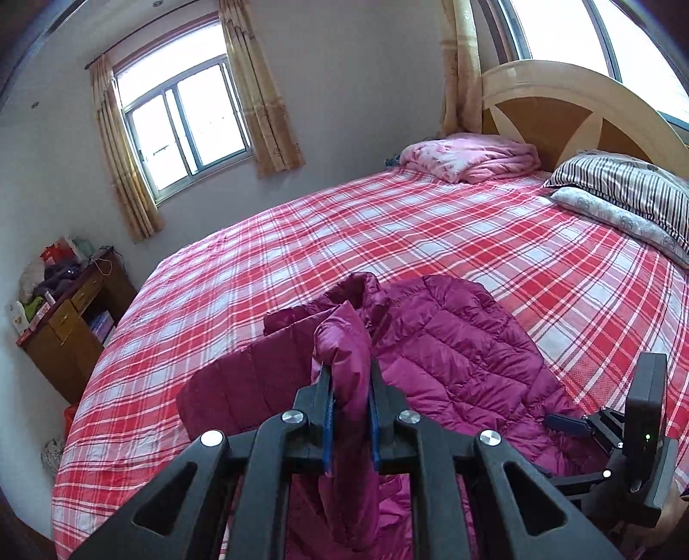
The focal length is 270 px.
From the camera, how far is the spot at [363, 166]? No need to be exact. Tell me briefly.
About 203 cm.

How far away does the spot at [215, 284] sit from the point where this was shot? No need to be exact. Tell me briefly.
Around 70 cm.

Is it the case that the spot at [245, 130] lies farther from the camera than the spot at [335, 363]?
yes

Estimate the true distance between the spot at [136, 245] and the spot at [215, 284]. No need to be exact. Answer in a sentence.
It comes to 186 cm.

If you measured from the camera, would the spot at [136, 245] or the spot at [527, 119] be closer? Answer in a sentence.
The spot at [527, 119] is closer.

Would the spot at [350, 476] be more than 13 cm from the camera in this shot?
no

